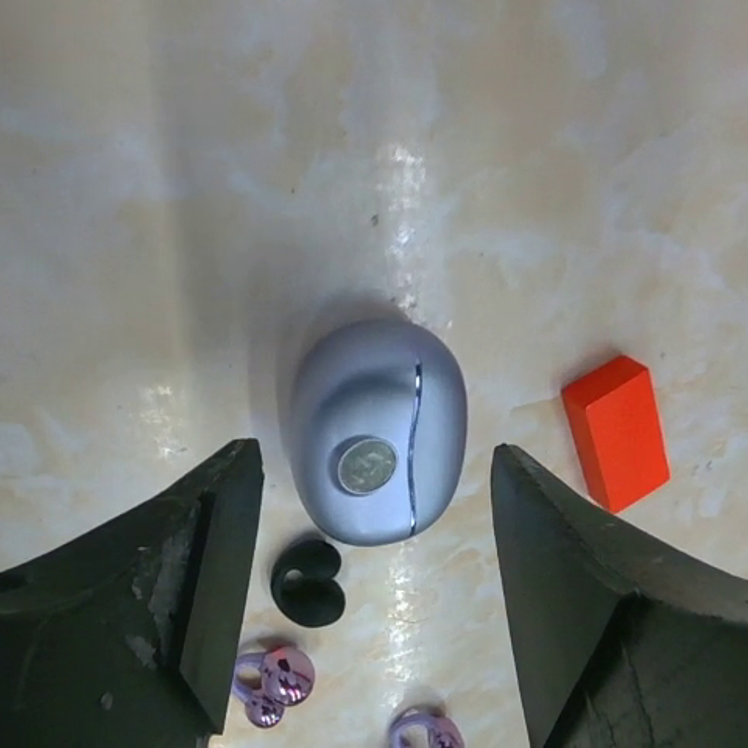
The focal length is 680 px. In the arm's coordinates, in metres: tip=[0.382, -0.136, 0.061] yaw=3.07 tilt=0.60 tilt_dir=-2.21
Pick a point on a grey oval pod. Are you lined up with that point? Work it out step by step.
Grey oval pod: pixel (376, 435)
Spot straight below the gripper: (345, 427)
Offset right in the image ≈ 0.008 m
Offset up in the image ≈ -0.002 m
Image right, in the arm's axes = (cos(yaw), sin(yaw)) = (cos(3.07), sin(3.07)) = (-0.997, 0.072)
Image up, in the arm's axes = (-sin(yaw), cos(yaw)) = (-0.072, -0.997)
Move = offset right · image right + offset up · image up = 0.008 · (-0.997, 0.072) + (-0.002) · (-0.072, -0.997) = (-0.008, 0.003) m
Target = tip + move = (0.382, -0.136) + (-0.008, 0.003) = (0.374, -0.133) m
Length of the move = √((-0.008)² + 0.003²) = 0.009 m
Lined up (within 0.02 m)? 0.009 < 0.02, so yes
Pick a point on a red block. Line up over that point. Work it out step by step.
Red block: pixel (610, 404)
Spot straight below the gripper: (345, 427)
Offset right in the image ≈ 0.092 m
Offset up in the image ≈ -0.012 m (measured parallel to the ground, though from here the point appears above the landing spot)
Image right, in the arm's axes = (cos(yaw), sin(yaw)) = (cos(3.07), sin(3.07)) = (-0.997, 0.072)
Image up, in the arm's axes = (-sin(yaw), cos(yaw)) = (-0.072, -0.997)
Move = offset right · image right + offset up · image up = 0.092 · (-0.997, 0.072) + (-0.012) · (-0.072, -0.997) = (-0.091, 0.019) m
Target = tip + move = (0.382, -0.136) + (-0.091, 0.019) = (0.291, -0.117) m
Length of the move = √((-0.091)² + 0.019²) = 0.093 m
Lined up already (within 0.02 m)? 0.093 ≥ 0.02, so no
